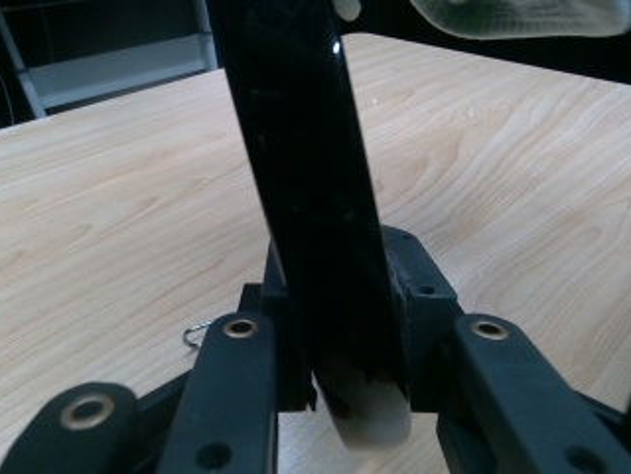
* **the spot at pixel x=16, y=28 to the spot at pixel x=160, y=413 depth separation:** 1384 millimeters
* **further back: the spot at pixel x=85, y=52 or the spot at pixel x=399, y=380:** the spot at pixel x=85, y=52
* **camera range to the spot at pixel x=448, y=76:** 498 millimeters
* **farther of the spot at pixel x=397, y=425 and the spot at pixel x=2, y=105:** the spot at pixel x=2, y=105
